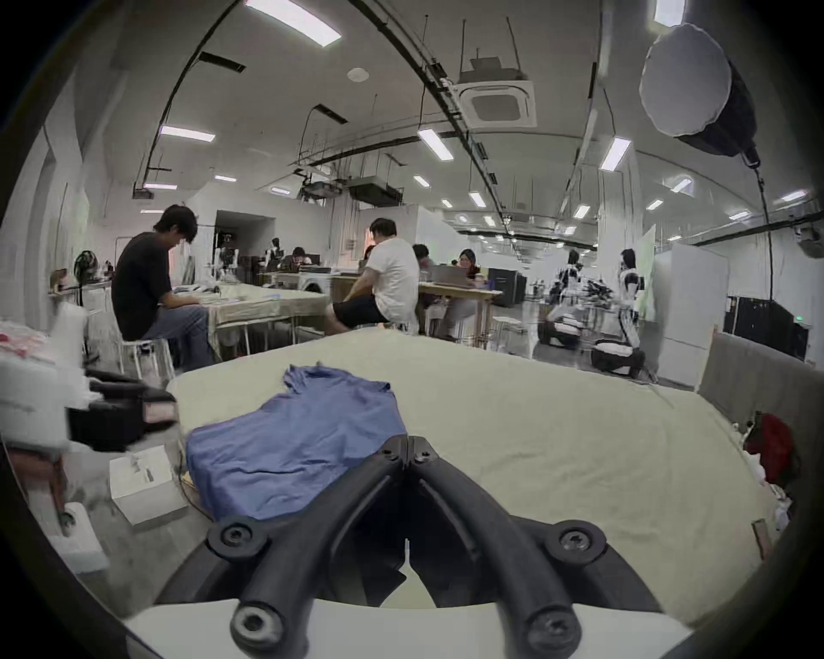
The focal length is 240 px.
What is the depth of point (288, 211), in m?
6.27
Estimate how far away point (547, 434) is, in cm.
50.4
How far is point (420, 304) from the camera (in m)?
2.93
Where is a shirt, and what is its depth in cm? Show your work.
Location: (393, 259)
Edges: (386, 239), (406, 320)
Apparent size = sqrt((406 - 386)^2 + (320 - 239)^2) = 83 px
Actual size ≈ 63.7 cm
Distance from the camera = focal length * actual size / apparent size = 240 * 63.7 / 83 = 184.2 cm
